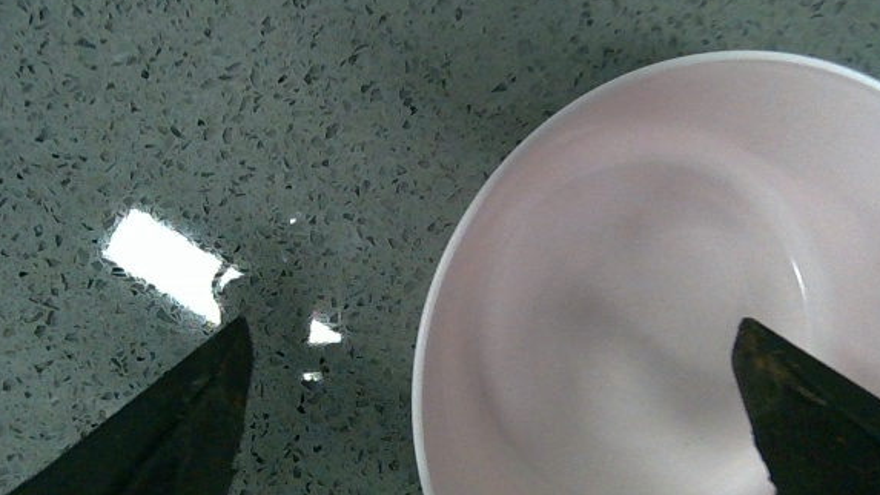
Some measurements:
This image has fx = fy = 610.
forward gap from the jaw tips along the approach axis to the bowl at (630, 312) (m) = 0.036
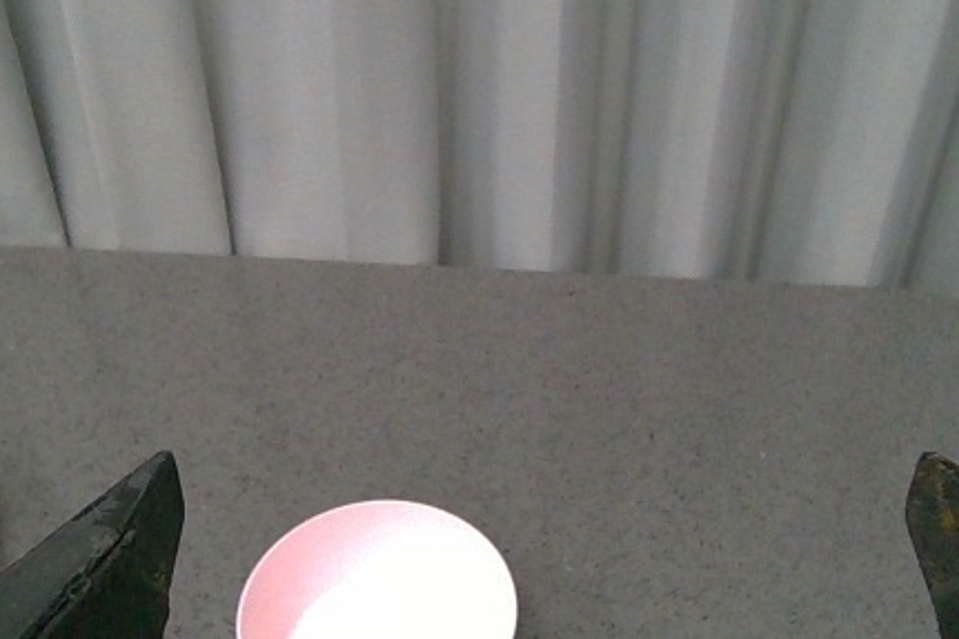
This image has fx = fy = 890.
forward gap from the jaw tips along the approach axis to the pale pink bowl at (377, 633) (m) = 0.208
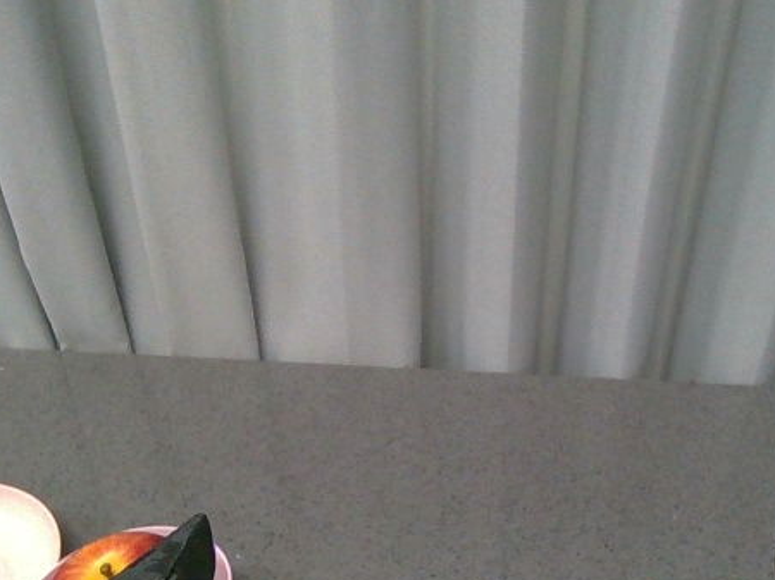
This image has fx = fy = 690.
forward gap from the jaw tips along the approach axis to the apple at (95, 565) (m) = 0.213
